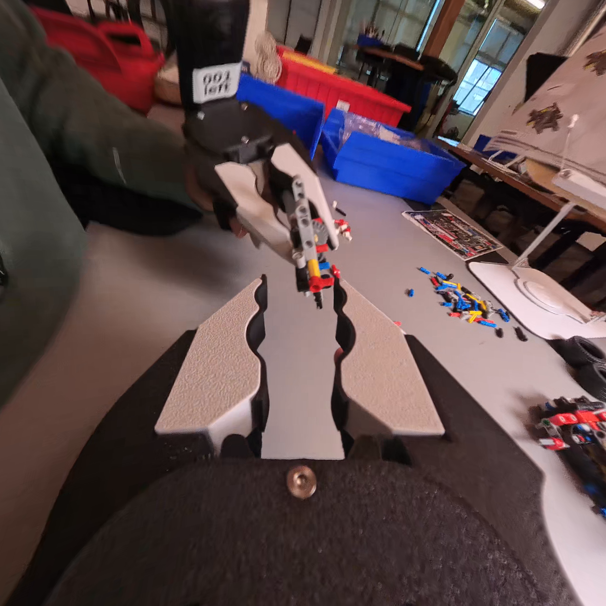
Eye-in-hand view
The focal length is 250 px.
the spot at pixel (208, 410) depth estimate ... 7 cm
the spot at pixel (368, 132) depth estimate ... 65 cm
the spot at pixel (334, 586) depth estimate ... 4 cm
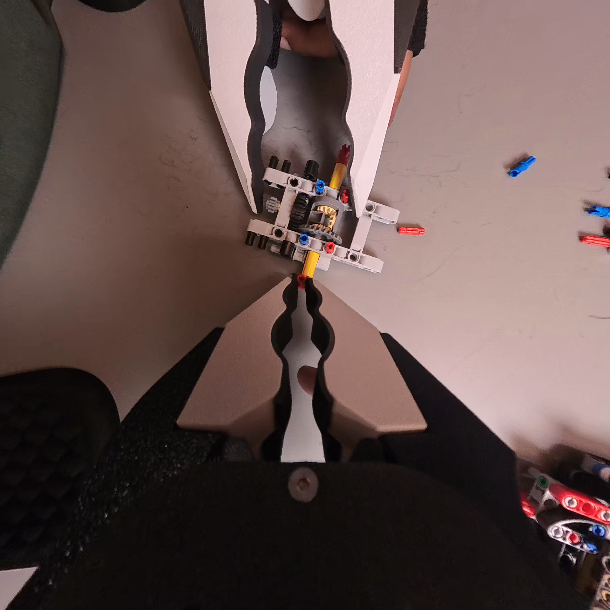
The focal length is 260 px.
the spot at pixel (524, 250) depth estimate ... 16 cm
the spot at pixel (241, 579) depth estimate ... 4 cm
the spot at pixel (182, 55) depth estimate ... 19 cm
